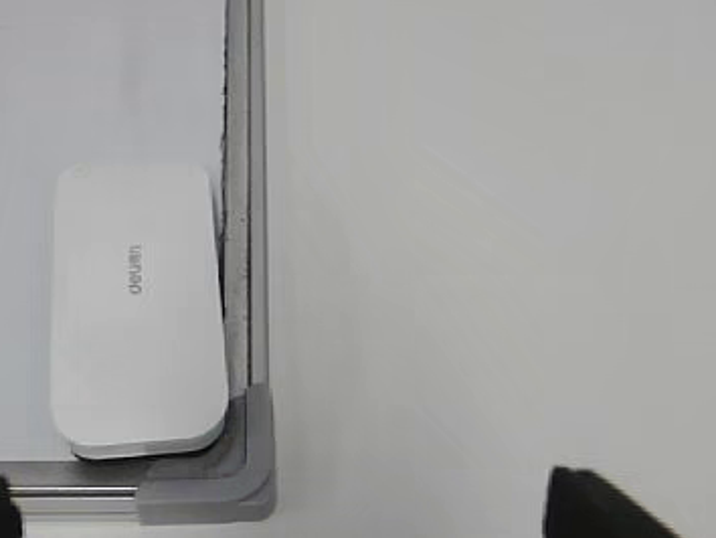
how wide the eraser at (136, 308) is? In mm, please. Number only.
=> 63
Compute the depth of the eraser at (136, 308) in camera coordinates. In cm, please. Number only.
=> 37.7
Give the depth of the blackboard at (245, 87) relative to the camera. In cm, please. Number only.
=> 46.1
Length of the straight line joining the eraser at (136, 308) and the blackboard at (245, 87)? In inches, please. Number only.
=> 5.5
